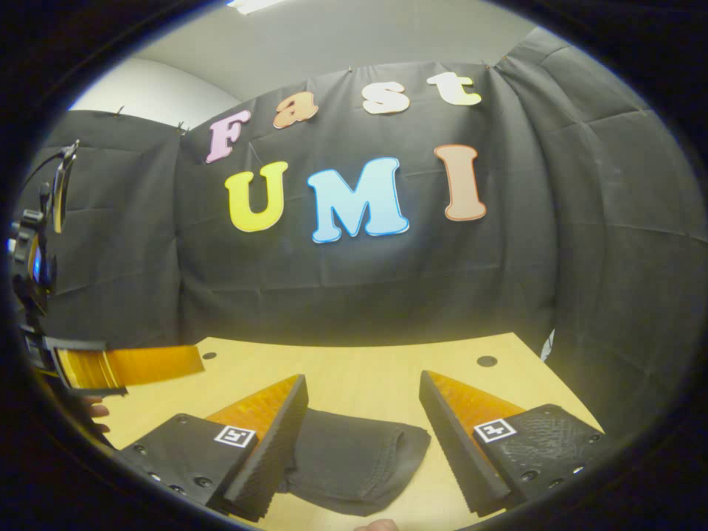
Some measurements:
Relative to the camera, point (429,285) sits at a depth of 79.3 centimeters.
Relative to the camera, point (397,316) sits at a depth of 82.5 centimeters.
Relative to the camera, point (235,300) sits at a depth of 102.7 centimeters.
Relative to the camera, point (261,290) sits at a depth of 97.3 centimeters.
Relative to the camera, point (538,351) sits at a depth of 67.7 centimeters.
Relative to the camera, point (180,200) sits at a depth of 109.4 centimeters.
